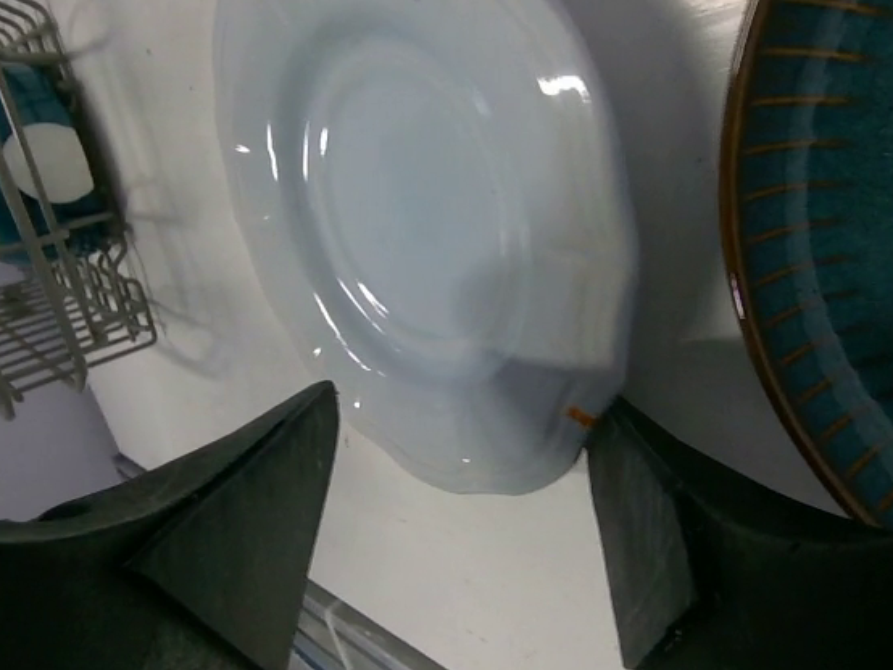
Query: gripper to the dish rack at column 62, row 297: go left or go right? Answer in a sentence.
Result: Measured against the claw, the dish rack at column 62, row 297 lies left.
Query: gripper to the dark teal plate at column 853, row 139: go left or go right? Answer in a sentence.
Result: Measured against the claw, the dark teal plate at column 853, row 139 lies right.
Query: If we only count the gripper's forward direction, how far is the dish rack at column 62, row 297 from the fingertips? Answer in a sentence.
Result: The along-axis distance from the fingertips to the dish rack at column 62, row 297 works out to 12.1 centimeters.
